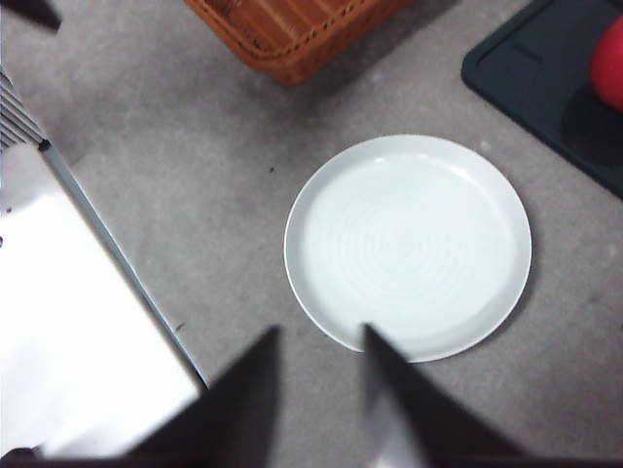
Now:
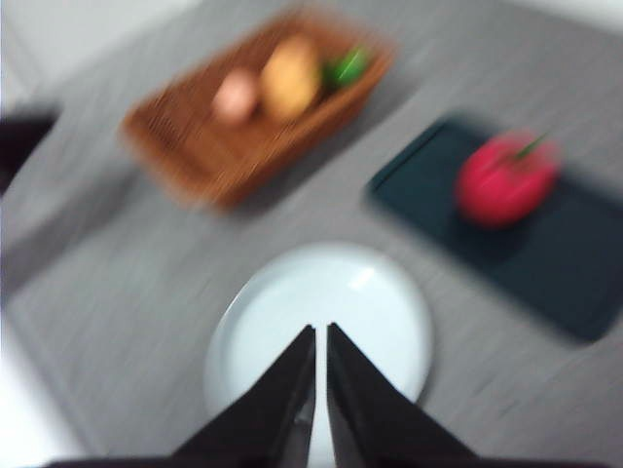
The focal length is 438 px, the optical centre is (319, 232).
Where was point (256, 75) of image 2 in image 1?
out of view
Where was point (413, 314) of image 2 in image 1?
[510, 219]
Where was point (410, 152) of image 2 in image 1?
[523, 20]
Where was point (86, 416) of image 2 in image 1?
[151, 295]
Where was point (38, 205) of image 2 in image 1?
[92, 72]
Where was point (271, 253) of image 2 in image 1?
[344, 139]
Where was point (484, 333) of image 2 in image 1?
[594, 247]
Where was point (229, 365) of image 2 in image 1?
[296, 257]
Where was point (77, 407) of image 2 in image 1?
[142, 285]
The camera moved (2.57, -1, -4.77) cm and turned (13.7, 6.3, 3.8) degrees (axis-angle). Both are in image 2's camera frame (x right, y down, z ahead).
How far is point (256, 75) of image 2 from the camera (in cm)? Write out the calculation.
Match in image 1: out of view, so can't triangulate
Depth by eye ≈ 60.0 cm
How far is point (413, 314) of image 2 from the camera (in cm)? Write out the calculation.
Match in image 1: (510, 219)
Lens distortion: small
With the camera's turn undone = (510, 219) rotated by (-13.7, -6.3, -3.8) degrees = (460, 313)
Disparity in x = 460 - 413 = 47 px
Pixels from centre = 460 - 319 = 141 px
Depth = (focal length · move right - pixels from centre · move ahead) / disparity = (438 · 2.57 - 141 · (-4.77)) / 47 = (1125.66 - (-672.57)) / 47 = 1798.23 / 47 = 38.3 cm
